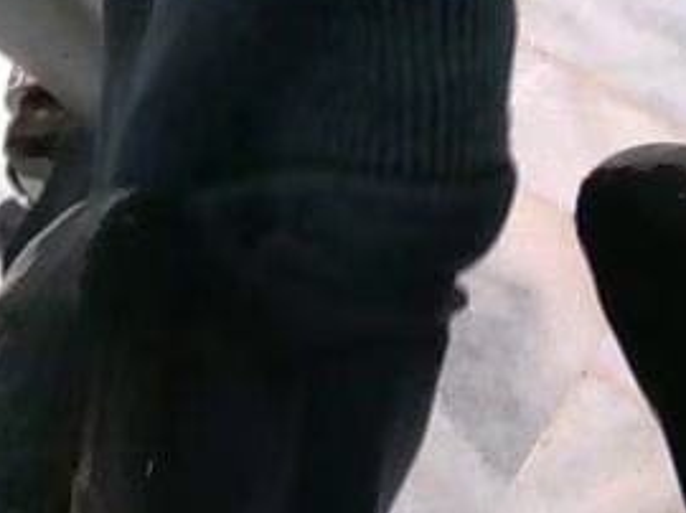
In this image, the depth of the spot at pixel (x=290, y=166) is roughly 4 in.
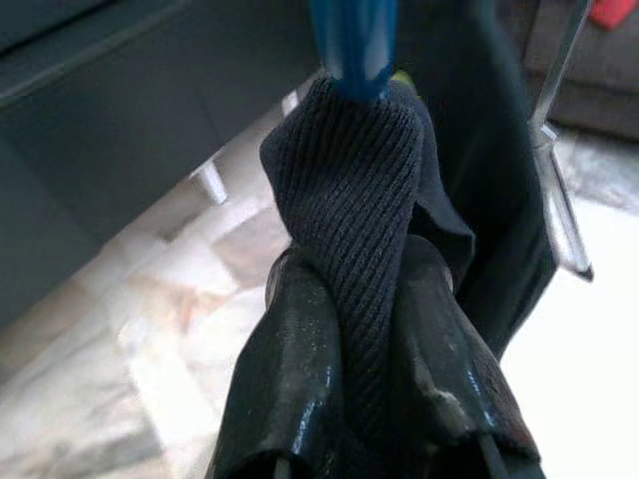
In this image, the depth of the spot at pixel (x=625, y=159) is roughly 42 in.
